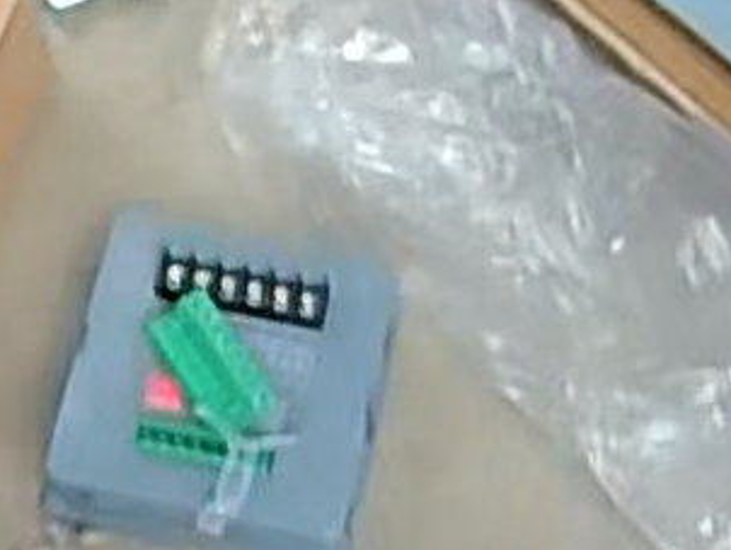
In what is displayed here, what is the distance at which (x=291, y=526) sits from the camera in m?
0.477

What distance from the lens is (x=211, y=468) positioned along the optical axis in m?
0.479

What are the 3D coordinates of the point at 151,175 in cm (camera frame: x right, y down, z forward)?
(-7.3, -3.4, 56.0)

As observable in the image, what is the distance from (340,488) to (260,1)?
0.165 m

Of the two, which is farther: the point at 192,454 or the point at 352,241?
the point at 352,241

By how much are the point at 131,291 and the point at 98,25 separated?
133 millimetres

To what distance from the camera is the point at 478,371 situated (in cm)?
53.3

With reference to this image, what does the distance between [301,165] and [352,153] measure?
0.018 meters

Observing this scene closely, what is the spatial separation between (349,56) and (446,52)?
32 mm

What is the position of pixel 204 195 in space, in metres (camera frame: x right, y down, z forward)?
(-0.054, -0.027, 0.554)

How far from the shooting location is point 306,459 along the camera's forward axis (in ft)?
1.602

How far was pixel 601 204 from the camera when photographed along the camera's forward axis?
0.531 metres

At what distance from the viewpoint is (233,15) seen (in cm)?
53.8

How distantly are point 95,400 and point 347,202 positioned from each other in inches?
4.45

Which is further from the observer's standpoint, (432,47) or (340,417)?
(432,47)

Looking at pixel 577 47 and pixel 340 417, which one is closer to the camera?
pixel 340 417

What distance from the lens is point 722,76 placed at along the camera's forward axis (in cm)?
56.5

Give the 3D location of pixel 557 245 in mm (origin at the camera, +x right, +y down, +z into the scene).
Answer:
(62, -9, 533)

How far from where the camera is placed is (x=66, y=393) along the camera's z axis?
1.584 ft

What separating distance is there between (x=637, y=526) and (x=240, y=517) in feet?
0.417

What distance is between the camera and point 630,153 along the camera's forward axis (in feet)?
1.745
